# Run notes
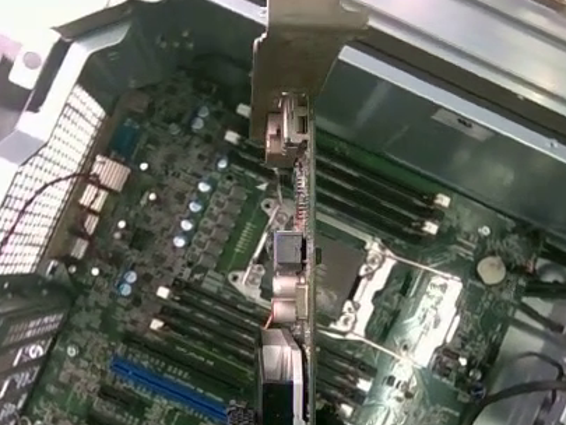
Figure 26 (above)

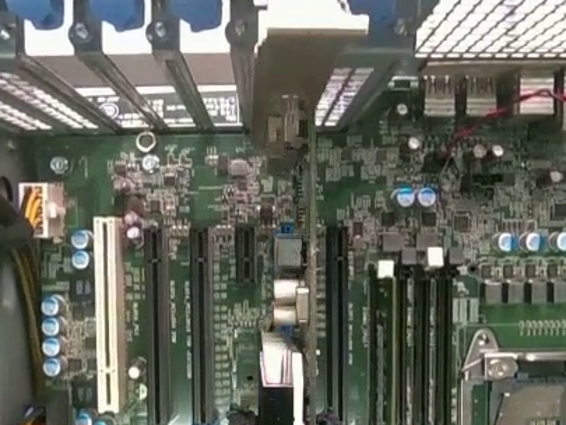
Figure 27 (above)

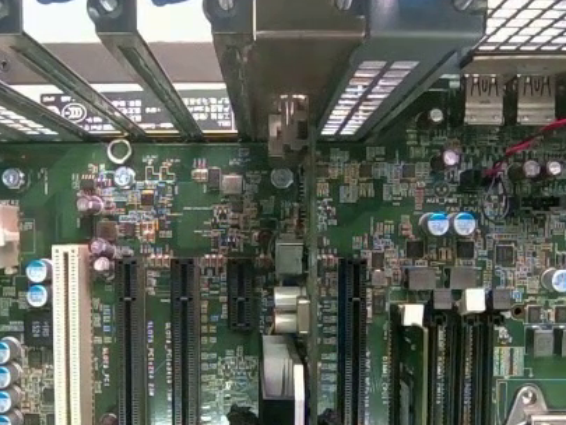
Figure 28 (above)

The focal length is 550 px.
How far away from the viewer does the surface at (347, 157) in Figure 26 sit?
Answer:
Roughly 15.4 inches.
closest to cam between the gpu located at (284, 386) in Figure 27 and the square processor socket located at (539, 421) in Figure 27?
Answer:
That's the gpu.
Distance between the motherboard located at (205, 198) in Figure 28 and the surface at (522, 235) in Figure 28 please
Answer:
Straight line: 4.7 inches.
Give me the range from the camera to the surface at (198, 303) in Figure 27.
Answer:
Around 9.6 inches.
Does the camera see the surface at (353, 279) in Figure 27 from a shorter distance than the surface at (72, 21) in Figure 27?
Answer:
Nope.
